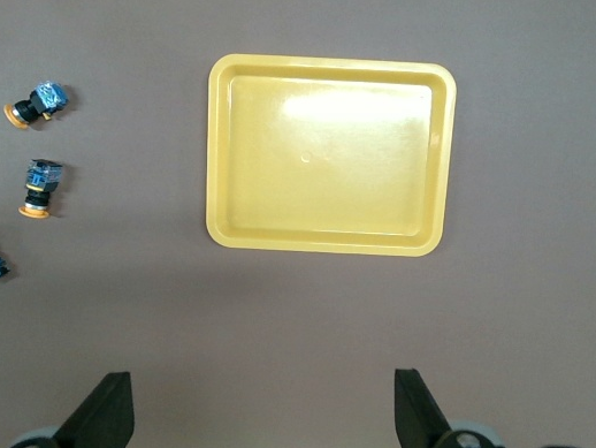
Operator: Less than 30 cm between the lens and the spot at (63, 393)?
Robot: no
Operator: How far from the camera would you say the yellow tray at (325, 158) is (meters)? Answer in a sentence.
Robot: Measured from the camera, the yellow tray at (325, 158) is 0.639 m away.
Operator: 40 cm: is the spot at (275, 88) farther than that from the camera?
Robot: yes
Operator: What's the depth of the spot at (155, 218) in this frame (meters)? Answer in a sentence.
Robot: Looking through the camera, the spot at (155, 218) is about 0.656 m away.
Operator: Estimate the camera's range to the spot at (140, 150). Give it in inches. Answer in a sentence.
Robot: The range from the camera to the spot at (140, 150) is 25.2 in.
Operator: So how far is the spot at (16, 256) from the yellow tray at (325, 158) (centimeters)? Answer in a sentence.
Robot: The real-world distance between the spot at (16, 256) and the yellow tray at (325, 158) is approximately 48.9 cm.
